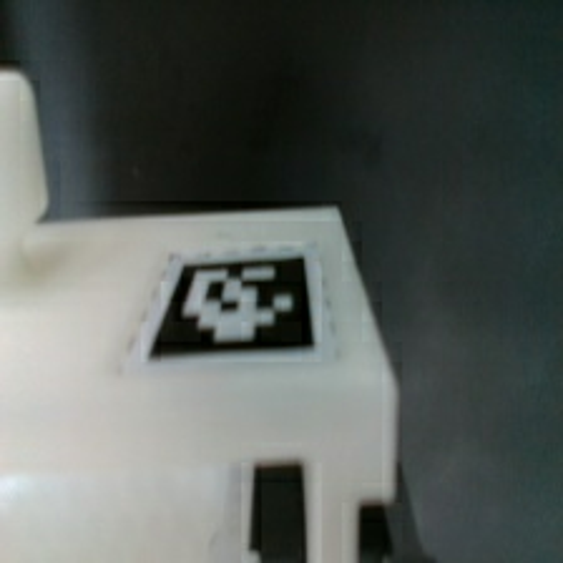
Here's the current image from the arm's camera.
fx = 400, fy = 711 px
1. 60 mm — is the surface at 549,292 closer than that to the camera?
no
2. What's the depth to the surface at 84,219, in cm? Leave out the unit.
13.7
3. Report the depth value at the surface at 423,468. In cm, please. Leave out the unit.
15.5
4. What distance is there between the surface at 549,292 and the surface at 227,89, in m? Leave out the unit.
0.117
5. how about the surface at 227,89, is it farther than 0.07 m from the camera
yes
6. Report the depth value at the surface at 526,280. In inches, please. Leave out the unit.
5.4
